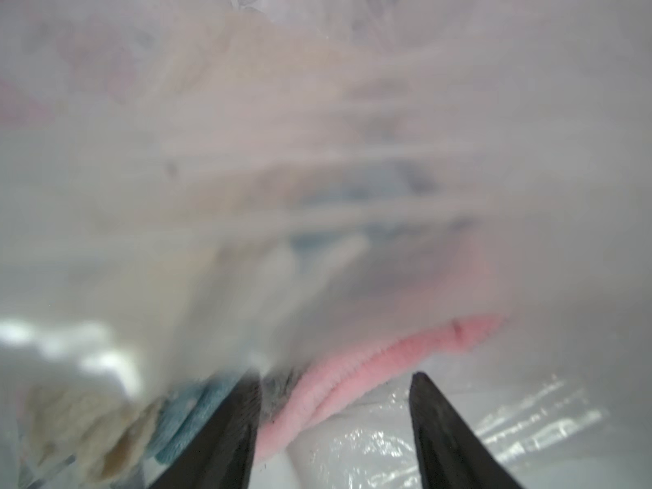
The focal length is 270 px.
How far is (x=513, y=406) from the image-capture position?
0.439 ft

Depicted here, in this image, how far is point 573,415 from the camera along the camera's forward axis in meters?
0.12

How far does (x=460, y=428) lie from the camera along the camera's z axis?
6.9cm

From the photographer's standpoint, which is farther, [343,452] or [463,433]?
[343,452]

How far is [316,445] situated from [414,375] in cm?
15.9

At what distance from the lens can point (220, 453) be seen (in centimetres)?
6.7

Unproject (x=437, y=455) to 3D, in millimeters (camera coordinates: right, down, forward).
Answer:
(30, 52, 74)

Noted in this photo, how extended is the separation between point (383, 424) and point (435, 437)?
121mm

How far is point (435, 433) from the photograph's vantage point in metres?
0.07

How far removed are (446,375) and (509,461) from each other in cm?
4.2

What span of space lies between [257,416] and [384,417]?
0.12 m

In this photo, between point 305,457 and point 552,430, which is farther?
point 305,457

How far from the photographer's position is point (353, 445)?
191 millimetres

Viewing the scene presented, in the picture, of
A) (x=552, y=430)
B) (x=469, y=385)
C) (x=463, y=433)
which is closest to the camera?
(x=463, y=433)

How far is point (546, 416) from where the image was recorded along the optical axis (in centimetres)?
12.3

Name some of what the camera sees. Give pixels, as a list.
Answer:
- pink blanket (374,360)

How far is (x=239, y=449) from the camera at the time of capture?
3.15 inches

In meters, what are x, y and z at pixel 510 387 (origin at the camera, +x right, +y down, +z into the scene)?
(0.093, 0.067, 0.137)
